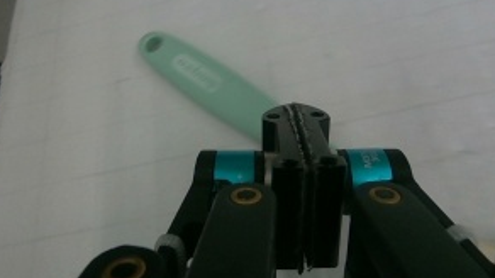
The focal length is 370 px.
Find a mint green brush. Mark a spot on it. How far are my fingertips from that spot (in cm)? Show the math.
Where the fingertips would meet: pixel (284, 144), depth ≈ 11.2 cm
Mint green brush: pixel (221, 90), depth ≈ 14.4 cm
Ahead = object depth − fingertip depth = 14.4 − 11.2 = 3.2 cm
Right of the fingertips ≈ -2.2 cm
Down from the fingertips ≈ -1.9 cm
Straight-line distance = √(ahead² + right² + down²) = √(3.2² + (-2.2)² + (-1.9)²) = 4.3 cm
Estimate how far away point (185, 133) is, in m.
0.139
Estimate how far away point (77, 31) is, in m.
0.173
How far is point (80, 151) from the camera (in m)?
0.143
